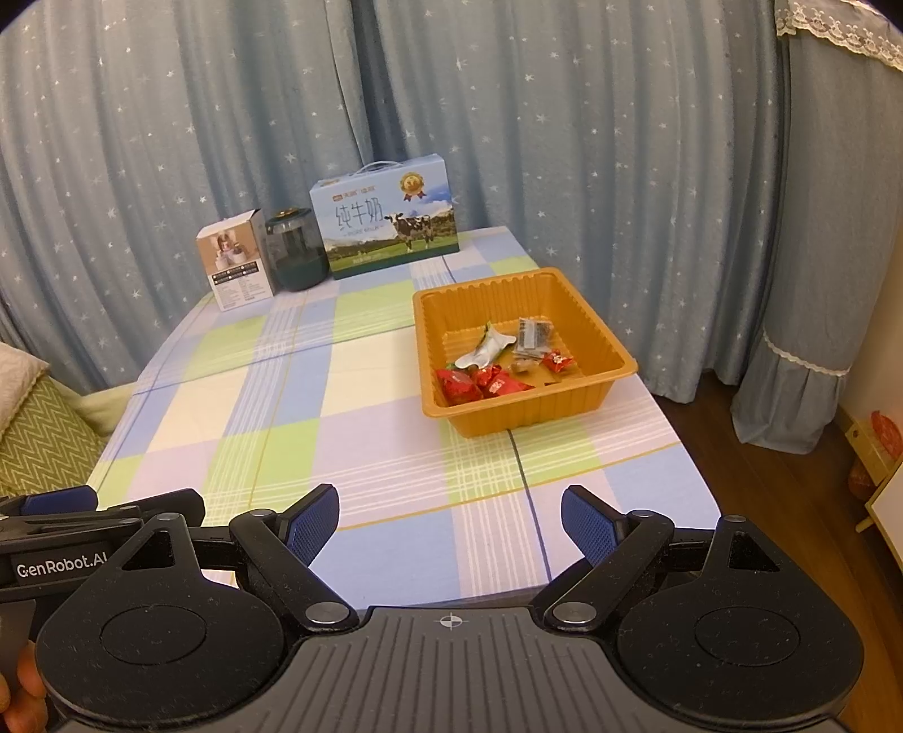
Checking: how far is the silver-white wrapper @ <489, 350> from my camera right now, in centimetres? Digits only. 53.3
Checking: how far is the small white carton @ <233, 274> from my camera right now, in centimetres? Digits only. 80.9
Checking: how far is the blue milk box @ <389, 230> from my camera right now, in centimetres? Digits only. 82.2
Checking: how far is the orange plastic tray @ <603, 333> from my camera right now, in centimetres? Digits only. 45.1
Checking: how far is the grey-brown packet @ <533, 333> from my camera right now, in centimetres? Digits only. 54.5
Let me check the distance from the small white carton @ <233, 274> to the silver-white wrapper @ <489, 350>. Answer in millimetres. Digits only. 621
